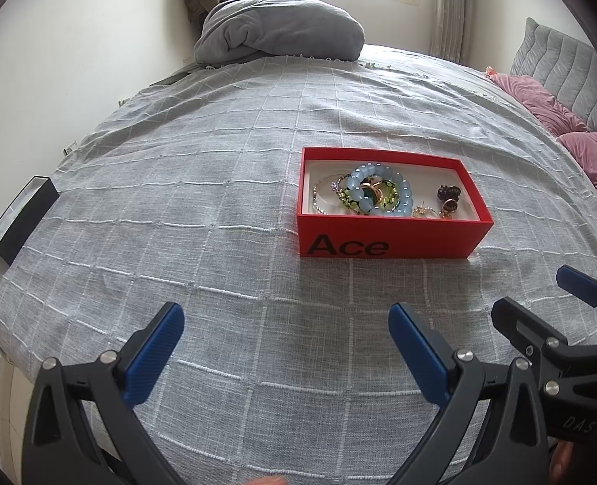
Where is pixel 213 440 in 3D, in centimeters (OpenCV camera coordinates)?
(-6.0, 14.9, 12.8)

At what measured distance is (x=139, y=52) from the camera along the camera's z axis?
0.976 metres

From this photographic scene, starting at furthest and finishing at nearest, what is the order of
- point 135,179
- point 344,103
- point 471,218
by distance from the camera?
point 344,103 → point 135,179 → point 471,218

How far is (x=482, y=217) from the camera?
0.180 meters

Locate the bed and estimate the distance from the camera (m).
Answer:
(216,264), 0.220 m

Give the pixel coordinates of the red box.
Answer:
(389, 241)

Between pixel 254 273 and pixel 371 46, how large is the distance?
55.42 inches

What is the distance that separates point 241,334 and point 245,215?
12.5 centimetres

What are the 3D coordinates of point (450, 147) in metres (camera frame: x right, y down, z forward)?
(0.252, -0.153, 0.324)

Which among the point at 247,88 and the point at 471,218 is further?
the point at 247,88

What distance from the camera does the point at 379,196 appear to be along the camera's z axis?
0.208 metres

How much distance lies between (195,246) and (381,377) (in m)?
0.208

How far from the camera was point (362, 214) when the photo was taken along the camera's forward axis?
7.81 inches

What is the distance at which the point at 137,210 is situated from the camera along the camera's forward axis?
264 mm

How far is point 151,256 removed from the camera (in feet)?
0.738

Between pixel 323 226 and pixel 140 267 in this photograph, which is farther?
pixel 140 267

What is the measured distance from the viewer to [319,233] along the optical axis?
194 mm

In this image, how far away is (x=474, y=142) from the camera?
1.052ft

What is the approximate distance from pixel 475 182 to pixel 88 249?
1.790 ft
